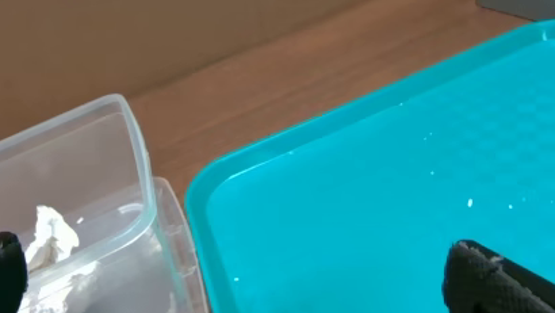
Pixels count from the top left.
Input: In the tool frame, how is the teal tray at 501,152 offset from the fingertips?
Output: 19.5 centimeters to the right, then 10.3 centimeters down, then 20.2 centimeters forward
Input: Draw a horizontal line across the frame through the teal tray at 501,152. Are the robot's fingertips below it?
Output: yes
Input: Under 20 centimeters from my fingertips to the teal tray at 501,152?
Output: no
